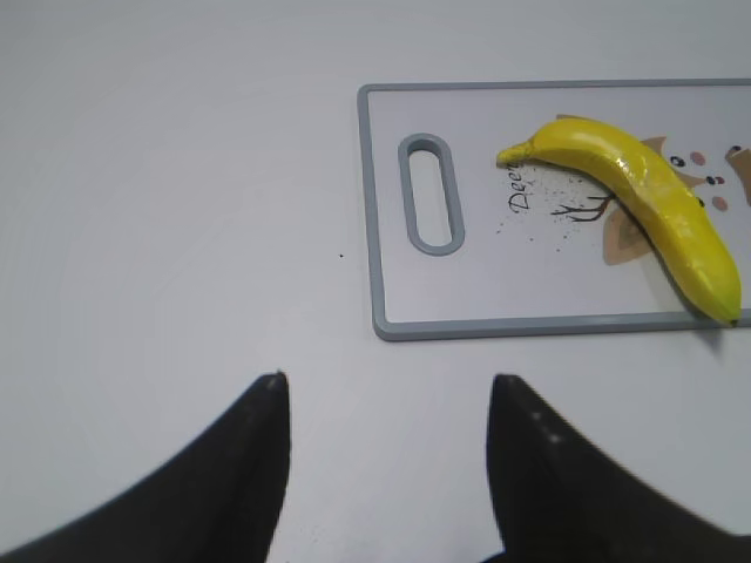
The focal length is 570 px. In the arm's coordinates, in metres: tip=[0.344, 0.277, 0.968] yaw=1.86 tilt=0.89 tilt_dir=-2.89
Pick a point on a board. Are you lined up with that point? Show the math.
Board: at (543, 255)
Where the gripper would land if it went straight down: (359, 529)
Gap right in the image ≈ 0.120 m
Gap up in the image ≈ 0.171 m
Image right, in the arm's axes = (cos(yaw), sin(yaw)) = (cos(1.86), sin(1.86)) = (-0.285, 0.958)
Image up, in the arm's axes = (-sin(yaw), cos(yaw)) = (-0.958, -0.285)
Move = gap right * image right + gap up * image up = 0.120 * (-0.285, 0.958) + 0.171 * (-0.958, -0.285) = (-0.198, 0.066) m
Goal = tip + move = (0.344, 0.277) + (-0.198, 0.066) = (0.146, 0.343) m
Length of the move = sqrt((-0.198)^2 + 0.066^2) = 0.209 m
Lined up (within 0.02 m)? 0.209 >= 0.02, so no
